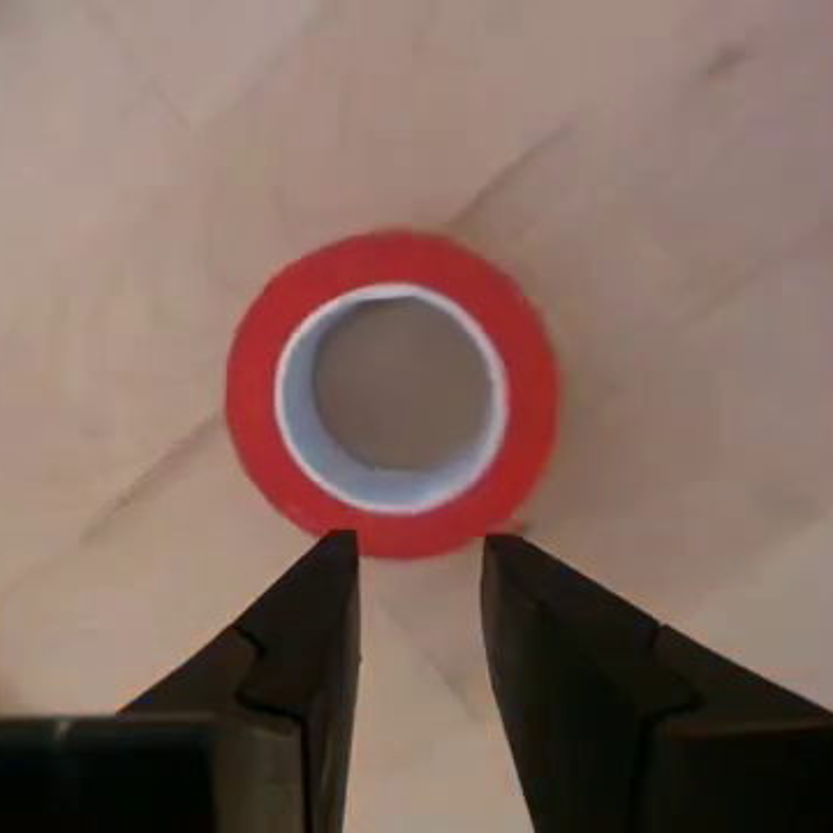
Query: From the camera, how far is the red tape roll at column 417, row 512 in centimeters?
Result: 14.1 centimeters or so.
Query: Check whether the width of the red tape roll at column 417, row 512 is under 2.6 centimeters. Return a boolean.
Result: false
